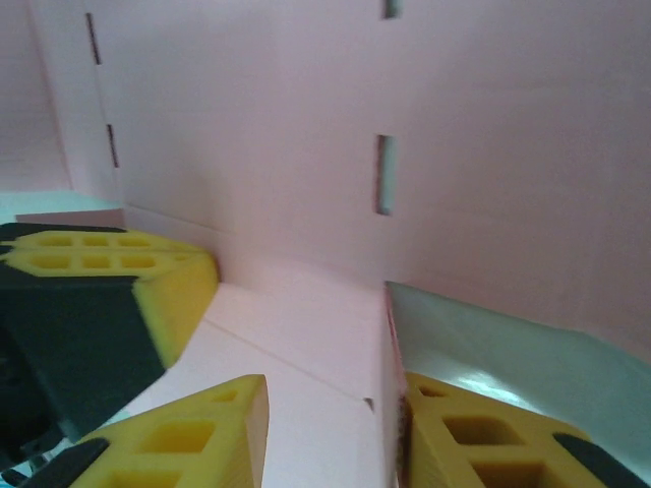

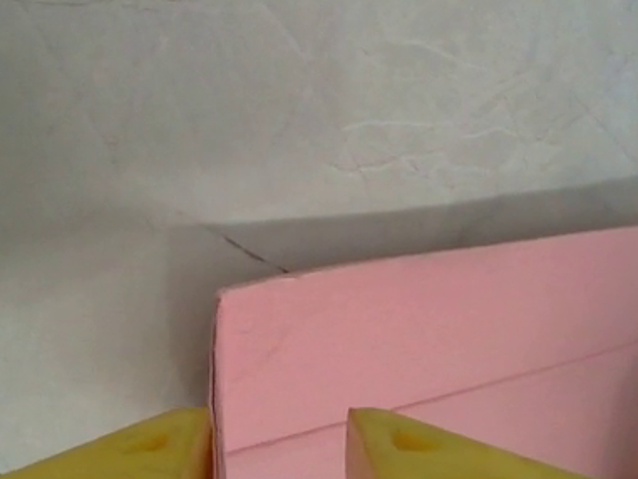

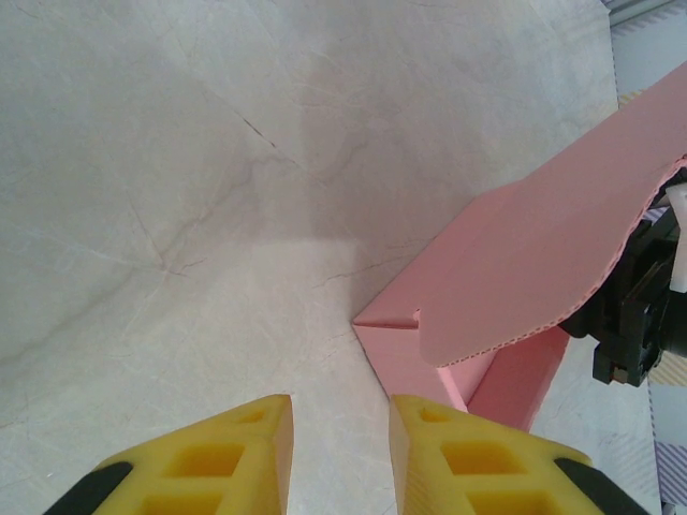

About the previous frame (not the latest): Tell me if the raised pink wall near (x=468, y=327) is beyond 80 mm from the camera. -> yep
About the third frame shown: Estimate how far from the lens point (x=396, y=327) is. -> That's 174 mm.
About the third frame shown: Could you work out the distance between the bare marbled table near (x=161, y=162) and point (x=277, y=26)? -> roughly 88 mm
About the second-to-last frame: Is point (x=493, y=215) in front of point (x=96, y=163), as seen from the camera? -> nope
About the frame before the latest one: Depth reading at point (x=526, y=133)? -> About 169 mm from the camera.
